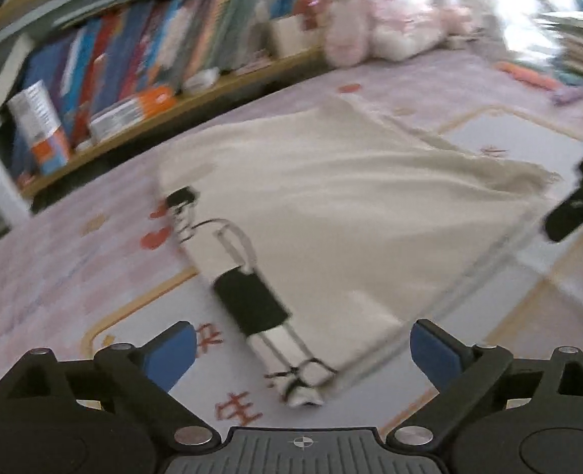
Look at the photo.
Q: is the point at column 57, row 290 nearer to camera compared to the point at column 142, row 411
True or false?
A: False.
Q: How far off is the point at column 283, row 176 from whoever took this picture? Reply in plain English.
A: It's 13.1 in away.
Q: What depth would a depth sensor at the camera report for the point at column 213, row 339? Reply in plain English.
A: About 9.6 in from the camera.
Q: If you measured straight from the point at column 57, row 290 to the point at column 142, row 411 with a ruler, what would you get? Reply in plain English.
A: ~13.8 in
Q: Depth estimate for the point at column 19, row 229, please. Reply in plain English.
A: Roughly 19.4 in from the viewpoint.
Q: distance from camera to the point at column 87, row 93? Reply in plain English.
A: I'd estimate 21.1 in.
